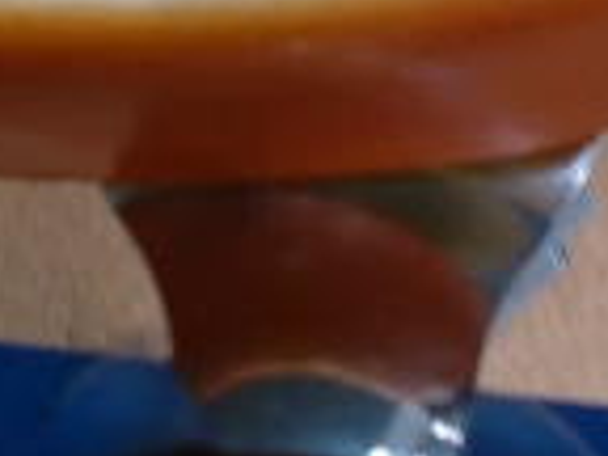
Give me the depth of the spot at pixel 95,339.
0.374 m
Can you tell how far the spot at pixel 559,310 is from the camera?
0.383 m
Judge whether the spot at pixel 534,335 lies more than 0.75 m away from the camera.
no
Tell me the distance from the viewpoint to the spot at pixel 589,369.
0.378 m
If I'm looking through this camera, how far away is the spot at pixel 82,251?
0.382 m
